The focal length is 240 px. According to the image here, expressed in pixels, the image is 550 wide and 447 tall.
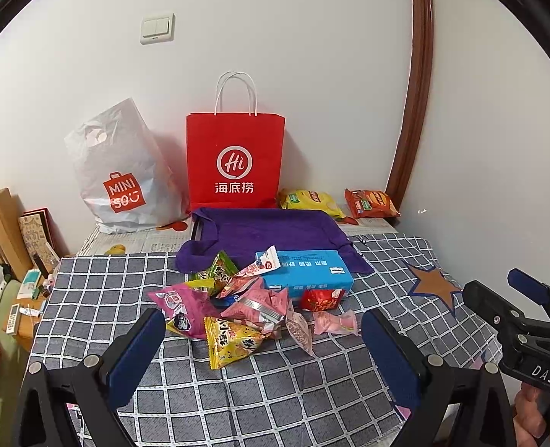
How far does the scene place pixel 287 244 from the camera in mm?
535

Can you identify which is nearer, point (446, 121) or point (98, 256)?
point (98, 256)

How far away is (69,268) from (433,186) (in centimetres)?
103.5

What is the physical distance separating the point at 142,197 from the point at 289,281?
1.272ft

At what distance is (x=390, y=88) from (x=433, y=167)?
296 mm

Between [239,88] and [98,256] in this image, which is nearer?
[98,256]

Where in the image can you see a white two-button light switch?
[157, 28]

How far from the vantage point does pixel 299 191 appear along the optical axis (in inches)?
28.31

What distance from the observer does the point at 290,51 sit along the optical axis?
511mm

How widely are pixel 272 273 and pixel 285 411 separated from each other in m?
0.210

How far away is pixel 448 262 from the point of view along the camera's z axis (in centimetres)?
60.1

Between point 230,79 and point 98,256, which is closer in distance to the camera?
point 98,256

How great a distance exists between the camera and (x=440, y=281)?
1.494ft

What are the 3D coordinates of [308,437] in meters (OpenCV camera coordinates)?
(0.043, 0.245, 0.185)

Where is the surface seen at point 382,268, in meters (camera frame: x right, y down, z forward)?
(0.247, 0.099, 0.491)

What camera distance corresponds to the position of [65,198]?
0.547 m

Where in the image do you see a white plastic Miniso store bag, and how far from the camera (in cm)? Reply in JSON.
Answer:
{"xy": [119, 176], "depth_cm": 44.3}

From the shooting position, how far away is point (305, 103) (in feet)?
2.012

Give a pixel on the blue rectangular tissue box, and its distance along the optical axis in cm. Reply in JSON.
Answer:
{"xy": [304, 274], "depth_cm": 37.0}

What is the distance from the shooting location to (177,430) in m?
0.172
